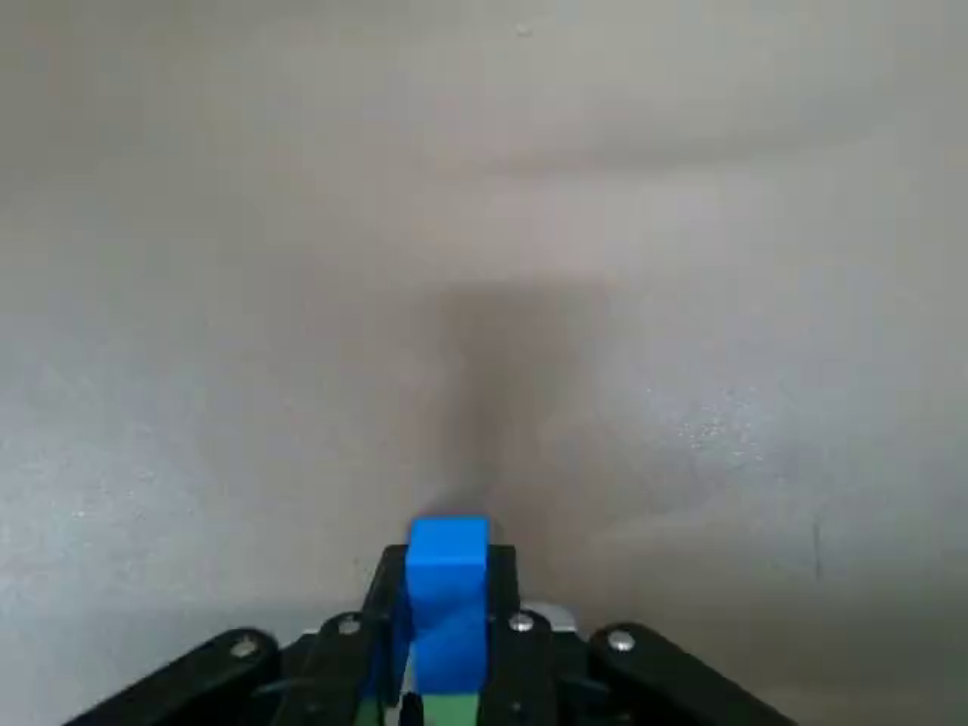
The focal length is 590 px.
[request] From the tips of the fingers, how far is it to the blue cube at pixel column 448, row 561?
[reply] About 2.5 centimeters.
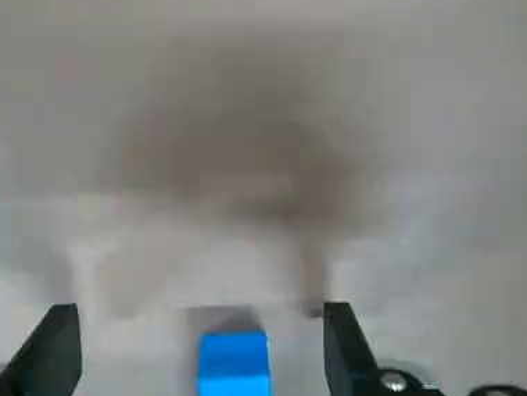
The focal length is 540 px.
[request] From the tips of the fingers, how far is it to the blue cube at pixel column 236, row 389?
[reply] About 2.2 centimeters.
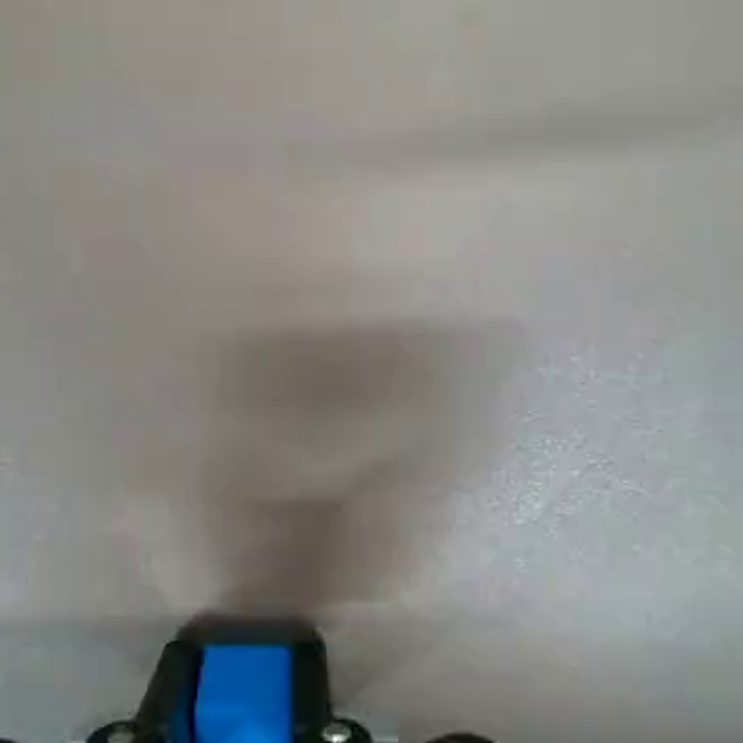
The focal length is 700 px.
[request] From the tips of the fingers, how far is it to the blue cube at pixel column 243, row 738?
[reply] About 3.4 centimeters.
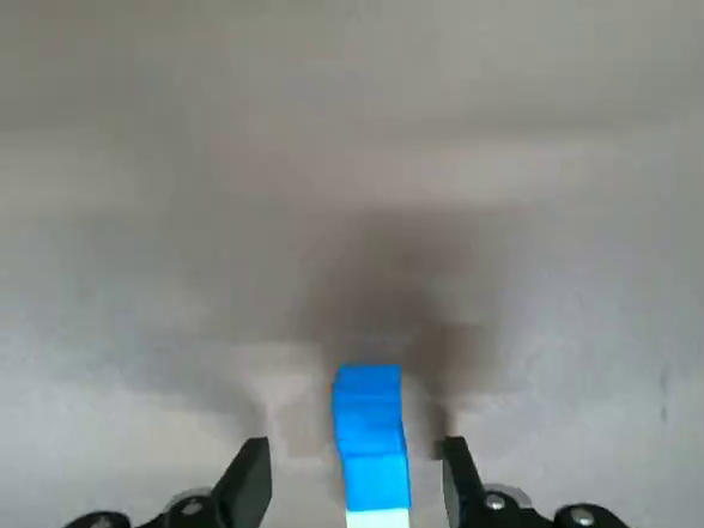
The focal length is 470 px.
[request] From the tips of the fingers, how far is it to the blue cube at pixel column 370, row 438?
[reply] About 3.2 centimeters.
